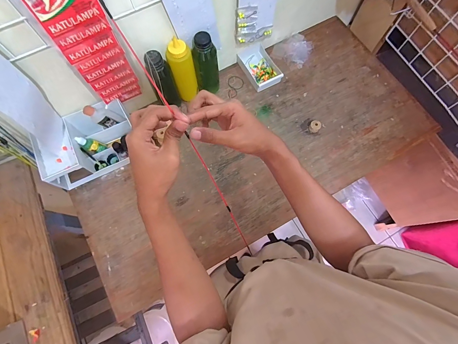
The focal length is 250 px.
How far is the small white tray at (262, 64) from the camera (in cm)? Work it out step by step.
Edge pixels: (246, 47), (272, 86)
Physical span: about 14.3 cm
Span in the image = sqrt((272 - 246)^2 + (86 - 47)^2) = 47 px
Depth = focal length * physical span / span in the image = 250 * 14.3 / 47 = 76.1 cm
